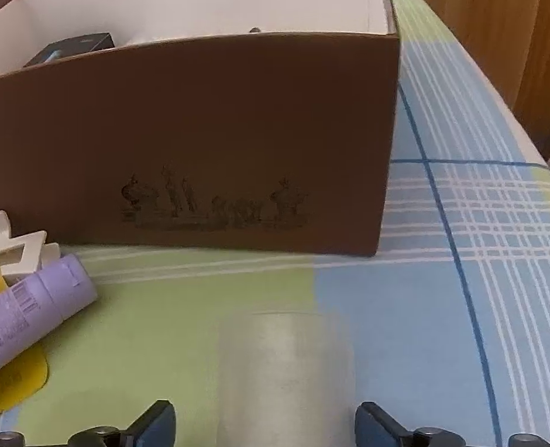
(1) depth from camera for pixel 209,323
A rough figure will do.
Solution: Looks like 8 inches.
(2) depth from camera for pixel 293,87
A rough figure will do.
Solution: Looks like 6 inches.
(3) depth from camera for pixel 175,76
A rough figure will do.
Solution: Looks like 6 inches.
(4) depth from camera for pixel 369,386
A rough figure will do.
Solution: Looks like 7 inches.
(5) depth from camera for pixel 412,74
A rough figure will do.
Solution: Looks like 13 inches.
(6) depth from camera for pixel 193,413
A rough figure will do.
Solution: Looks like 7 inches.
